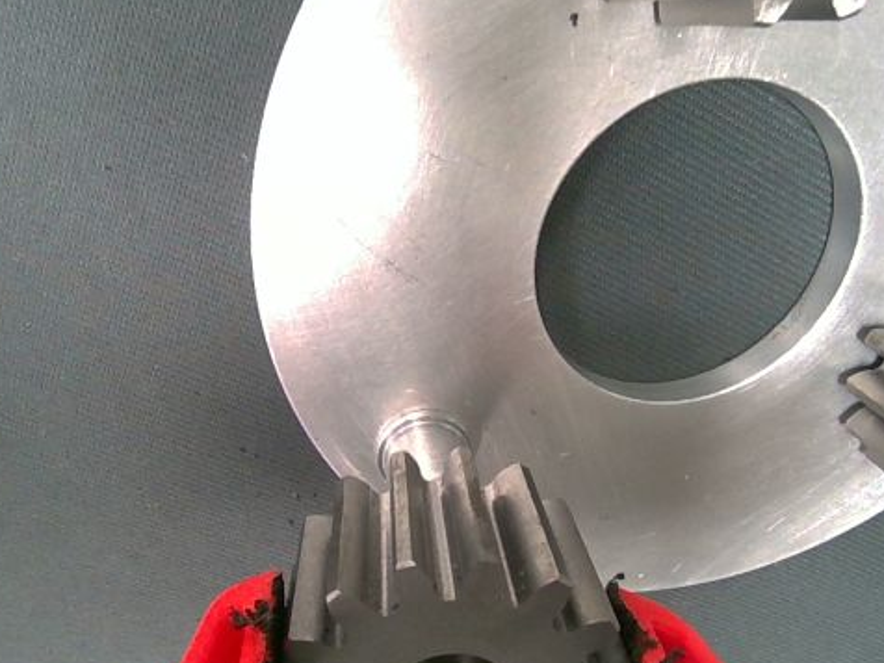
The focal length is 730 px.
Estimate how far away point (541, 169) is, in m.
0.107
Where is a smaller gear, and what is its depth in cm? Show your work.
Pixel: (455, 645)
Opposite edges: (290, 617), (618, 644)
Size in pixels = √((618 - 290)² + (644 - 617)²) = 329 px
Actual size ≈ 3.7 cm
Depth = focal length × actual size / size in pixels = 730 × 3.7 / 329 = 8.2 cm
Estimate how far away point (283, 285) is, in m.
0.115
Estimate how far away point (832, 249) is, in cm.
12.0
